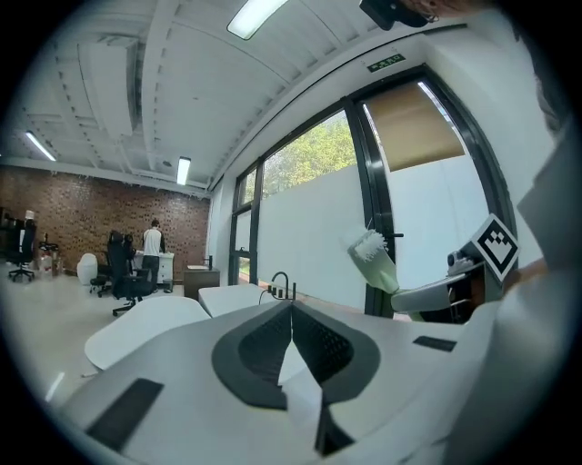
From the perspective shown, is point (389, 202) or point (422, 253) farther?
point (389, 202)

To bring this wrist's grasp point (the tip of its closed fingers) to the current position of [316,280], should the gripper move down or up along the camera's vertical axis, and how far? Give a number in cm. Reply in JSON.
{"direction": "down", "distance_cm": 51.4}

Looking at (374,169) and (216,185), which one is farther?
(216,185)

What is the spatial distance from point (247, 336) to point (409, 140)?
1.562 m

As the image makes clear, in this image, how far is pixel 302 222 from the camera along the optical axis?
1.711m

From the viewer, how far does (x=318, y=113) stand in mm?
1668

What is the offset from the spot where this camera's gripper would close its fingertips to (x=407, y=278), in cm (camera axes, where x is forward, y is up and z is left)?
(72.9, -32.6, -85.1)

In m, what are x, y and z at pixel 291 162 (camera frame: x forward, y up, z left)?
(2.077, 1.073, 0.054)

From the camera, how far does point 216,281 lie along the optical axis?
2.025 metres

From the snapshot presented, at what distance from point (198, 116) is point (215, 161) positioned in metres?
1.498

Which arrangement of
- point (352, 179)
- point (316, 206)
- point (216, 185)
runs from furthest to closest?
point (216, 185) > point (316, 206) > point (352, 179)

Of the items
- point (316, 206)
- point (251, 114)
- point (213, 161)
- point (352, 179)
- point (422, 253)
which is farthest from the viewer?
point (213, 161)

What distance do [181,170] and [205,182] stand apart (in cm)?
160.4

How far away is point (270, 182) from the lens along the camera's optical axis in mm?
2460

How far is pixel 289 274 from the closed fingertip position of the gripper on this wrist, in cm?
173.7

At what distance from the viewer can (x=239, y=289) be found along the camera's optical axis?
1.946m

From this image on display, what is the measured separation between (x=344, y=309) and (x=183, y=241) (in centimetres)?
523.2

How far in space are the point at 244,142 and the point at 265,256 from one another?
2.279m

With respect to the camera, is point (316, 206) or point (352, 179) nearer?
point (352, 179)

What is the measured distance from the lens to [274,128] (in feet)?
6.655

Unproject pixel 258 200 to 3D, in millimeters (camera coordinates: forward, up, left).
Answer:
(2621, 562, 709)

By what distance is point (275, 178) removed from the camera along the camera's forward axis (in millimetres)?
2361

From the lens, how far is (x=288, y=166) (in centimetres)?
210.3

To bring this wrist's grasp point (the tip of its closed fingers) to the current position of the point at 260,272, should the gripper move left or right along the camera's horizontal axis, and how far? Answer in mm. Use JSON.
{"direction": "left", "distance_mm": 598}

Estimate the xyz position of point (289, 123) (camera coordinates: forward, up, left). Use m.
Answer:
(1.920, 1.711, 0.085)

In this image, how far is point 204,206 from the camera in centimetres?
464.4

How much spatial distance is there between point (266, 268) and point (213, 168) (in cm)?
344.1
